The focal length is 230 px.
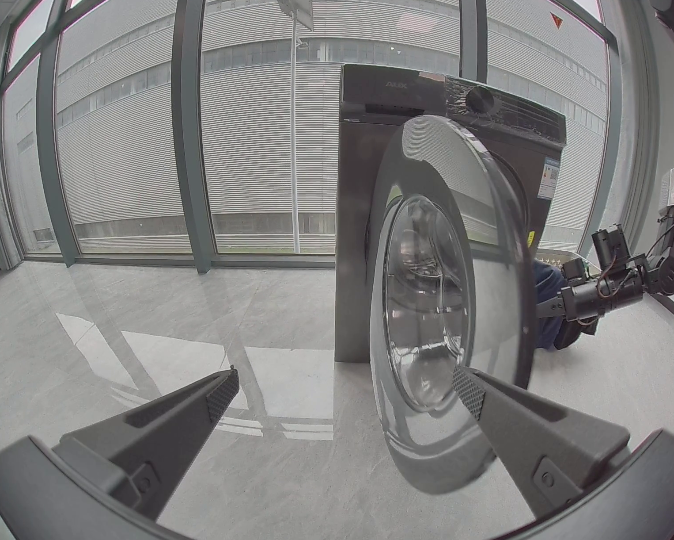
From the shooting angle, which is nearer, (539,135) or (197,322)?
(539,135)

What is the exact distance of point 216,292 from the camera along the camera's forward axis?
1.11m

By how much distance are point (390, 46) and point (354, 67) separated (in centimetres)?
88.2

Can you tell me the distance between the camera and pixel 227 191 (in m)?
1.20

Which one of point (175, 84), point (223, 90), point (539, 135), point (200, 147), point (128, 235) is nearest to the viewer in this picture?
point (539, 135)

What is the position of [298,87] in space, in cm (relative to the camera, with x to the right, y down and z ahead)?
(-19.6, -90.1, 93.2)

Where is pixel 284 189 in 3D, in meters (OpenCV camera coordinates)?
(-0.289, -0.437, 1.202)

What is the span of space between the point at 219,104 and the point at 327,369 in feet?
4.43

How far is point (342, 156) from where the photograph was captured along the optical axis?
1.451ft

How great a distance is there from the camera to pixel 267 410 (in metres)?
0.60

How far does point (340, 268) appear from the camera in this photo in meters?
0.57

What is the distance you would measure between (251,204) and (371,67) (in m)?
1.05

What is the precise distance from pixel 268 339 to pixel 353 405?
1.340 ft

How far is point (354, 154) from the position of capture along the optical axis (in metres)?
0.44

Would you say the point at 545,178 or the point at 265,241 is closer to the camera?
the point at 545,178

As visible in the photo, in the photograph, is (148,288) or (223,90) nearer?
(223,90)

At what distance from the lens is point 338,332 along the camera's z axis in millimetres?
683

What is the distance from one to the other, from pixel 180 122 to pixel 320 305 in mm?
1143

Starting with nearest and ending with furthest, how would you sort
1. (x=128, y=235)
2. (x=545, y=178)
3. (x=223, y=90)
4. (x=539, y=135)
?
(x=539, y=135), (x=545, y=178), (x=223, y=90), (x=128, y=235)

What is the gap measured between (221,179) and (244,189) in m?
0.15

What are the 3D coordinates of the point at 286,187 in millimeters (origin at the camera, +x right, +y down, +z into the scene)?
(-276, -449, 1195)

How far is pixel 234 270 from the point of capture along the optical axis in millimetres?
1326

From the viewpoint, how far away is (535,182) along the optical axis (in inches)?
17.39
